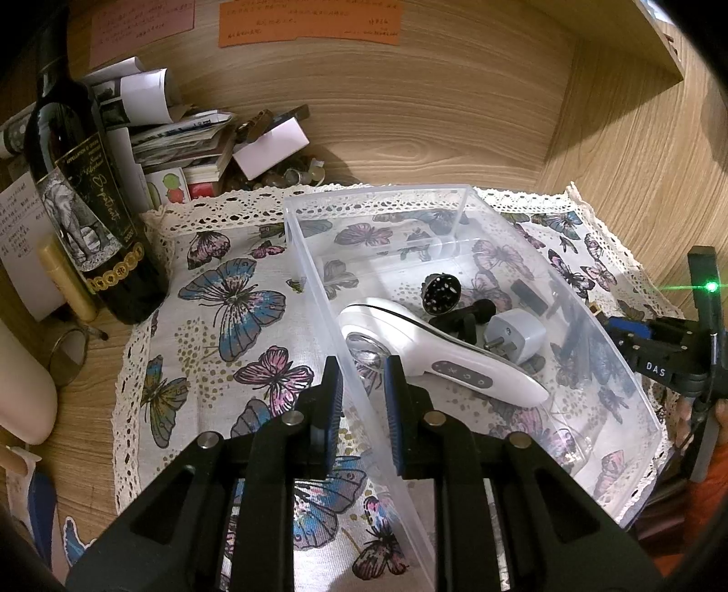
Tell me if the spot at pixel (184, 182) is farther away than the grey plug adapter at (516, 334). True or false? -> True
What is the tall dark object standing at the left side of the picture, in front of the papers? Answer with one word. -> Bottle
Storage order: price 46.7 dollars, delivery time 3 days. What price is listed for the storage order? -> 46.7 dollars
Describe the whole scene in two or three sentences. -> A clear open bin sits on a lace-edged cloth printed with colorful butterflies, and it holds a white handheld device, a plug adapter and some dark items. Behind it are piles of papers and small clutter against a wood-grain panel with handwritten notes stuck to it. Black gripper jaws reach in from the bottom, and another black device with a green light is at the right.
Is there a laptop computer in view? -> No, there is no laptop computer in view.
